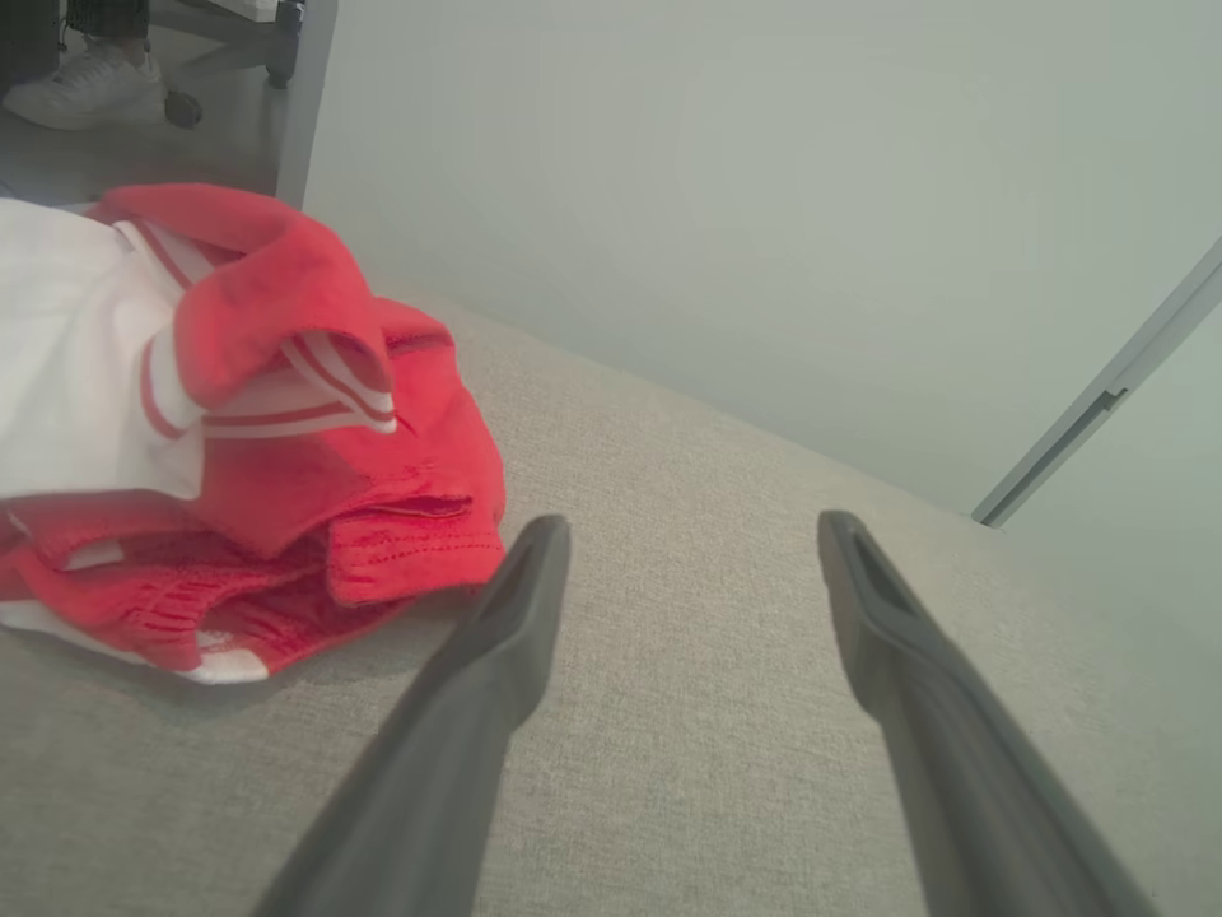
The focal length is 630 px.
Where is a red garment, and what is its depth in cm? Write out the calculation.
Position in the image: (339, 520)
Edge pixels: (153, 662), (357, 270)
Size in the image = sqrt((357 - 153)**2 + (662 - 270)**2) = 442 px
Real size ~ 11.0 cm
Distance from the camera = focal length * real size / size in the image = 630 * 11.0 / 442 = 15.7 cm
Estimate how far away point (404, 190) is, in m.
0.655
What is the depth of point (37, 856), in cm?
13.2
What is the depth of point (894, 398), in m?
0.818
